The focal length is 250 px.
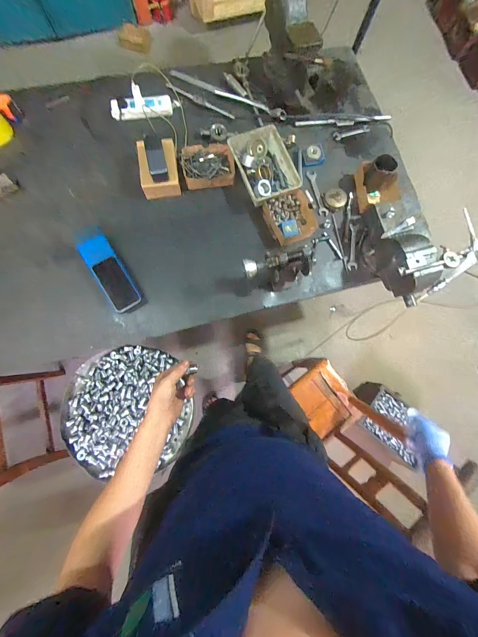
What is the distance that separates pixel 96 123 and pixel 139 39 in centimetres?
163.7

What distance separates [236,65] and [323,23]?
2.013 feet

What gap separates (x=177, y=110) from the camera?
91.3 centimetres

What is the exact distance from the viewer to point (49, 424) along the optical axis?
3.785 ft

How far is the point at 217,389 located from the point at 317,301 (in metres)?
0.755

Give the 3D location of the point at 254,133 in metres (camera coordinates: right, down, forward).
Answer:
(0.054, -0.633, 0.848)

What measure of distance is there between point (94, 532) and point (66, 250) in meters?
1.081

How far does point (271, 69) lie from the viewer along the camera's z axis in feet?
3.105

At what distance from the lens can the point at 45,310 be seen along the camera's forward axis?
41.93 inches

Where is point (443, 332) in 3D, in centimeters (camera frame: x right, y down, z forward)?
(124.4, 8.7, 150.6)

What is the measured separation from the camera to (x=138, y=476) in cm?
37.7

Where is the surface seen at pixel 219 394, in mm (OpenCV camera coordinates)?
(-104, 415, 1350)

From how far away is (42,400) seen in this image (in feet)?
3.588

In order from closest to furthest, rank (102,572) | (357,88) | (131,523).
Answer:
(102,572), (131,523), (357,88)

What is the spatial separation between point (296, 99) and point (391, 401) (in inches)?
55.09

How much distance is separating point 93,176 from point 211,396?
1.100 meters

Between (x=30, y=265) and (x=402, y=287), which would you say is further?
(x=30, y=265)

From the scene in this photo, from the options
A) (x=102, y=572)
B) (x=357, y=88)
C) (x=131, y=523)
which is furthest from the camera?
(x=357, y=88)

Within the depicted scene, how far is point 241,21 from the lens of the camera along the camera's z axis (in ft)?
5.757

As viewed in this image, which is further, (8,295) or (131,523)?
(8,295)

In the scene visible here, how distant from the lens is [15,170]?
2.804 ft

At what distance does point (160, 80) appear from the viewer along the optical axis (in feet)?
2.871

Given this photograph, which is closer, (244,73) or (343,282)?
(343,282)
